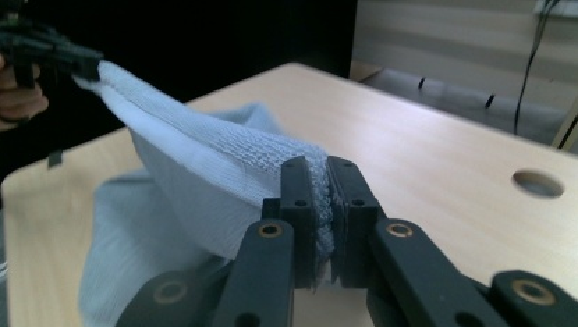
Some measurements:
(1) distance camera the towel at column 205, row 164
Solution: Approx. 13.5 centimetres.
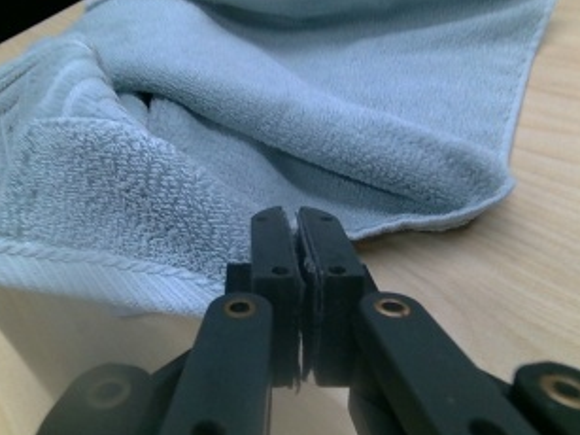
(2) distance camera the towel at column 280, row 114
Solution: Approx. 20.1 centimetres.
